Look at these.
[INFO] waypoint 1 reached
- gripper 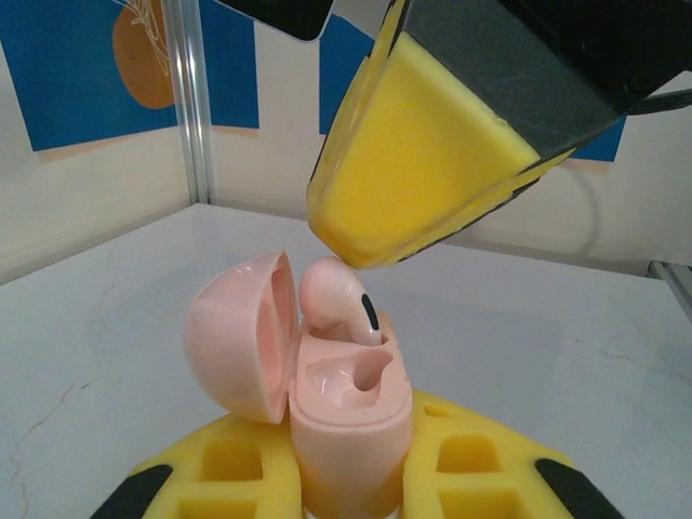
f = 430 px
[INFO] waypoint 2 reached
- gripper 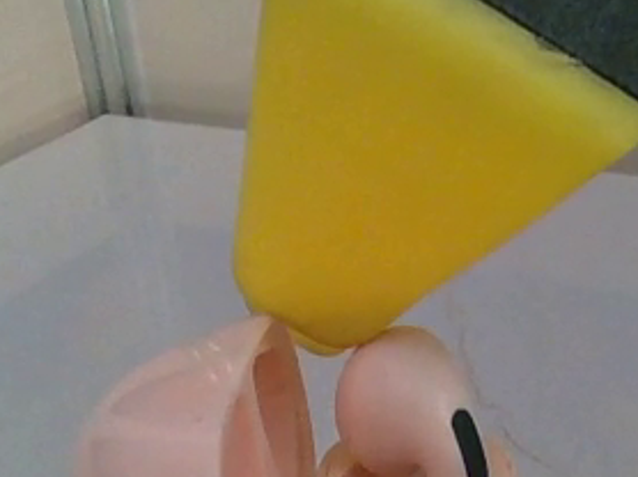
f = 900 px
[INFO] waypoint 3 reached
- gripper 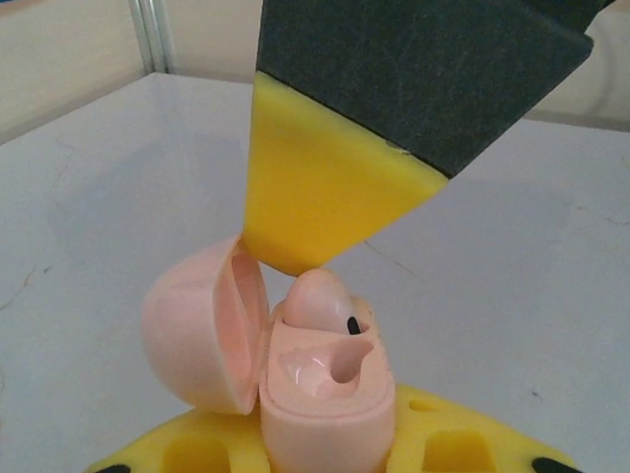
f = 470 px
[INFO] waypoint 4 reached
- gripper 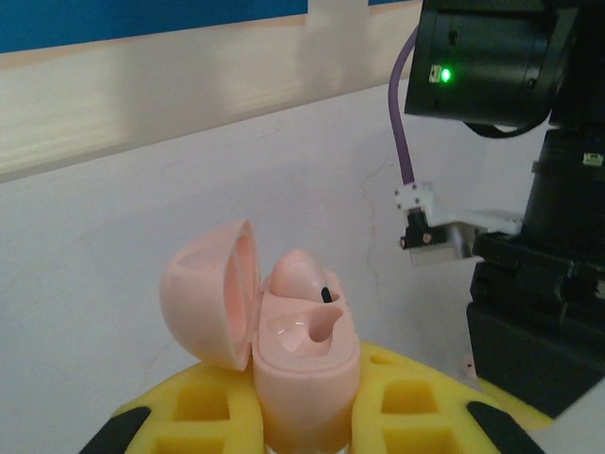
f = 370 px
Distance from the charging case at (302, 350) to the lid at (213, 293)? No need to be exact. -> 2 centimetres
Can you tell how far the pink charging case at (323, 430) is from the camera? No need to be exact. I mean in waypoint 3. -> 6 centimetres
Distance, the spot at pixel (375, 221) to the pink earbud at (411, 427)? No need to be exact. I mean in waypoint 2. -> 2 centimetres
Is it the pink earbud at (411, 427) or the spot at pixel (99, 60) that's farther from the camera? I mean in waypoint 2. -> the spot at pixel (99, 60)
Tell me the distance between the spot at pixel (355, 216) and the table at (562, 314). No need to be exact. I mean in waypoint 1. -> 43 centimetres
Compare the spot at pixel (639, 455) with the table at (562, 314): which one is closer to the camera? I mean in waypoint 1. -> the spot at pixel (639, 455)
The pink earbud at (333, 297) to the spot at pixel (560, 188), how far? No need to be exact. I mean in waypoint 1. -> 59 centimetres
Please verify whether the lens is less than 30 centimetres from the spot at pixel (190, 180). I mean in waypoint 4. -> no
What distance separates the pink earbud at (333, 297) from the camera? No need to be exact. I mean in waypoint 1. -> 8 centimetres
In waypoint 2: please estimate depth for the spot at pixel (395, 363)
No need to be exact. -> 9 centimetres
